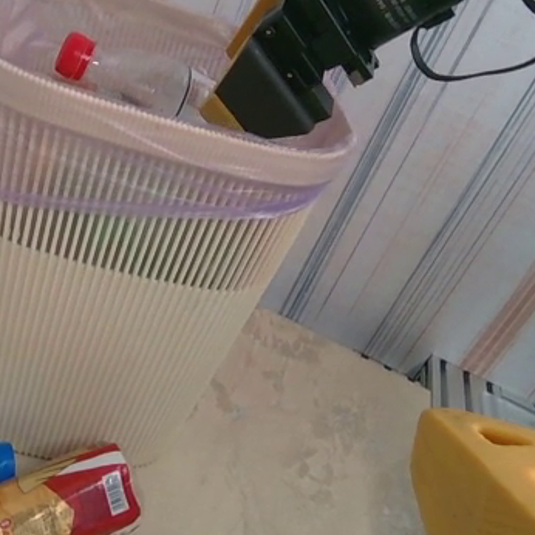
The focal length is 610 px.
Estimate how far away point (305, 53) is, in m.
0.312
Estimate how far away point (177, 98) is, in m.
0.456
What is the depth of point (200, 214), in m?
0.325
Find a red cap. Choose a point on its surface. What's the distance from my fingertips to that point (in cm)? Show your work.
Where the fingertips would meet: pixel (196, 438), depth ≈ 9.4 cm
Red cap: pixel (76, 53), depth ≈ 42.1 cm
Ahead = object depth - fingertip depth = 42.1 - 9.4 = 32.7 cm
Right of the fingertips ≈ -8.1 cm
Down from the fingertips ≈ -15.0 cm
Total distance = √(ahead² + right² + down²) = √(32.7² + (-8.1)² + (-15.0)²) = 36.9 cm
